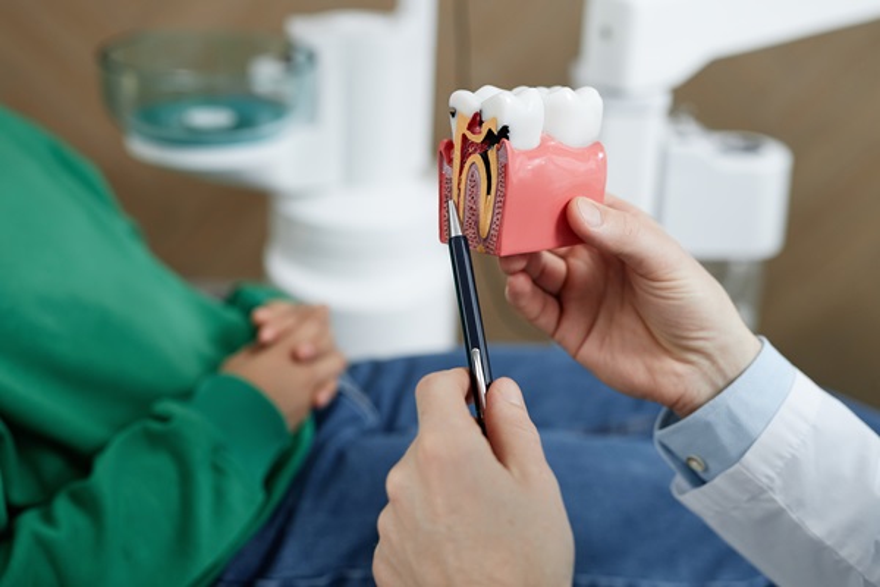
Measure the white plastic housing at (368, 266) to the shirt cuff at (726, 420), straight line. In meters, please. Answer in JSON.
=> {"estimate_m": 0.70}
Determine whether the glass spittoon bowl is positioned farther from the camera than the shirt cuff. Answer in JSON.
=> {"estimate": true}
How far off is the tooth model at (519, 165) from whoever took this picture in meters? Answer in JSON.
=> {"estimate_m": 0.74}
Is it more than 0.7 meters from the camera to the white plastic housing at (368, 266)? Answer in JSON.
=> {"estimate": true}
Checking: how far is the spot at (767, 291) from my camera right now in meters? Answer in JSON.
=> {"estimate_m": 1.84}
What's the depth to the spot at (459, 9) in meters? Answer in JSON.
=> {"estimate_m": 1.77}
